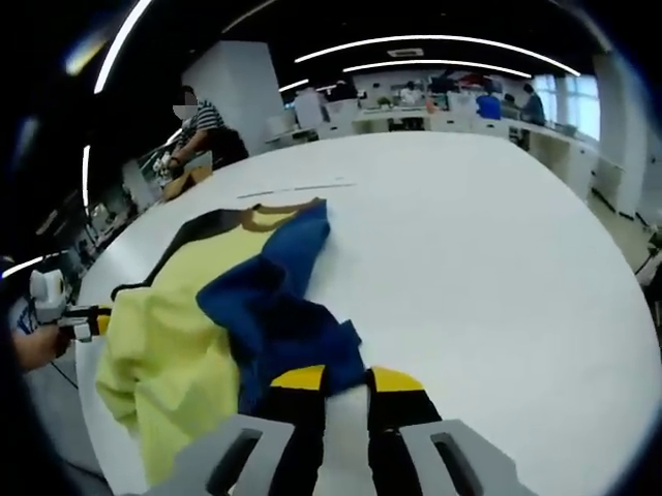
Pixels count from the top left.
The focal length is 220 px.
Looking through the camera, the surface at (449, 321) is about 130 millimetres away.
Looking through the camera, the surface at (384, 286) is about 169 millimetres away.
Looking through the camera, the surface at (212, 197) is about 554 millimetres away.
Looking through the camera, the surface at (351, 375) is about 105 millimetres away.
Looking through the camera, the surface at (235, 96) is about 1866 millimetres away.
Looking through the camera, the surface at (380, 314) is about 150 millimetres away.
Seen from the camera, the surface at (392, 348) lies at a depth of 127 millimetres.
Between the surface at (449, 321) and the surface at (351, 375), the distance is 73 millimetres.
